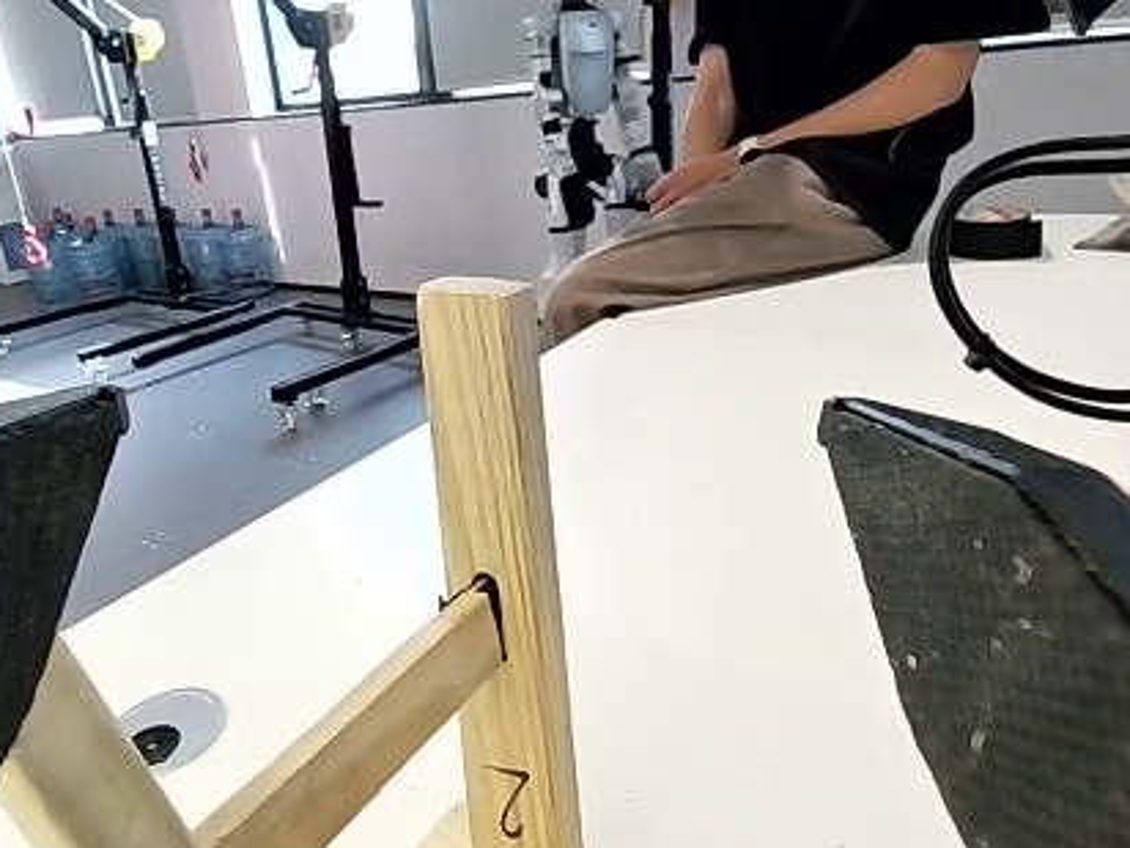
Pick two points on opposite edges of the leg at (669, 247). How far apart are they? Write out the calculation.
Physical span ≈ 35.5 cm
Edge pixels: (563, 275), (841, 203)
Apparent span = √((841 − 563)² + (275 − 203)²) = 287 px
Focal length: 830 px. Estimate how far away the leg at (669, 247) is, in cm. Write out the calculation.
Distance from the camera = focal length × physical span / apparent span = 830 × 35.5 / 287 = 102.7 cm
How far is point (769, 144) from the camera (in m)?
1.111
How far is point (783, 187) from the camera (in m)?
1.034
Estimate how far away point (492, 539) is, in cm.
22.1
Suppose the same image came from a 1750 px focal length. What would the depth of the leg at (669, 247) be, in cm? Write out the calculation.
Distance from the camera = focal length × physical span / apparent span = 1750 × 35.5 / 287 = 216.5 cm
